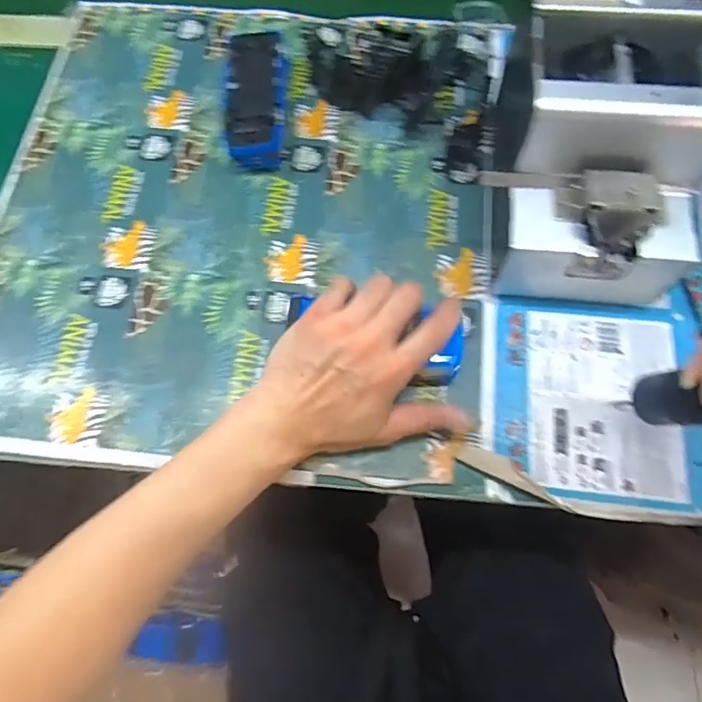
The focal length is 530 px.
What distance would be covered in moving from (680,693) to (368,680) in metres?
0.828

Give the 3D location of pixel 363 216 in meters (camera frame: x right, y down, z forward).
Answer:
(0.011, -0.117, 0.450)

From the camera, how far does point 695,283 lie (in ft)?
1.354

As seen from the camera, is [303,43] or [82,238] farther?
[303,43]

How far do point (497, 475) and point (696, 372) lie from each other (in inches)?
5.90

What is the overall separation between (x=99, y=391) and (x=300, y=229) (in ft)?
0.673

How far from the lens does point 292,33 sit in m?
0.508

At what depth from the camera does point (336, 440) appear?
354 millimetres

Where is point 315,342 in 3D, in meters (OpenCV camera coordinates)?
(-0.023, -0.006, 0.348)

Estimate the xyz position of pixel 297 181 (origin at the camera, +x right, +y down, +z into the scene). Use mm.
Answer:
(-48, -152, 462)

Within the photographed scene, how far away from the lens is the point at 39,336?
1.409 ft

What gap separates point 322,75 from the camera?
47.7 centimetres

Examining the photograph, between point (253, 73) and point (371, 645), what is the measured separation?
1.772 feet

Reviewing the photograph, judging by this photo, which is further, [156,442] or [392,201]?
[392,201]

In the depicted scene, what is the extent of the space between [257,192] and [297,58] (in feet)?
0.525

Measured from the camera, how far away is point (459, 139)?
1.397ft

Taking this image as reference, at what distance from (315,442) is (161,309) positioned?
0.180m

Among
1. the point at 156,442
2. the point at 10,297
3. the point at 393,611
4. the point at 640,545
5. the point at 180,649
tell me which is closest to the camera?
the point at 156,442

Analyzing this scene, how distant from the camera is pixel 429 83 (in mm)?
467

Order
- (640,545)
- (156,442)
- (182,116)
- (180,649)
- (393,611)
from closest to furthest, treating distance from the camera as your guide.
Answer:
(156,442), (182,116), (393,611), (180,649), (640,545)

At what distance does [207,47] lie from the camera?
0.514 metres

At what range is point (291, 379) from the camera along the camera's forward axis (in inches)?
13.85

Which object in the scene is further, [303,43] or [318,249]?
[303,43]
